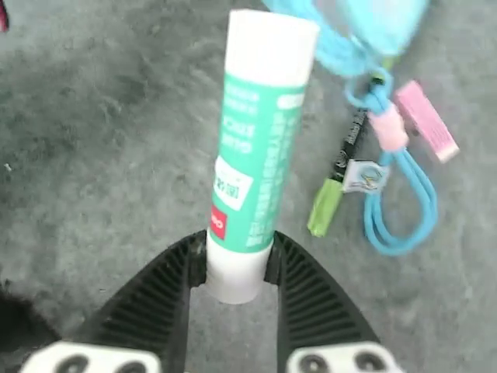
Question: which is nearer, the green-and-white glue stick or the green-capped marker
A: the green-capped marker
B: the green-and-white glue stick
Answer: B

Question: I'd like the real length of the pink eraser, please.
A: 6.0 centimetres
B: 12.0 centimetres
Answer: A

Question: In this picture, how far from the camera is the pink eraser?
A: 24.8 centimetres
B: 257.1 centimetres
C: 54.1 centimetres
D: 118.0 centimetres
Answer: A

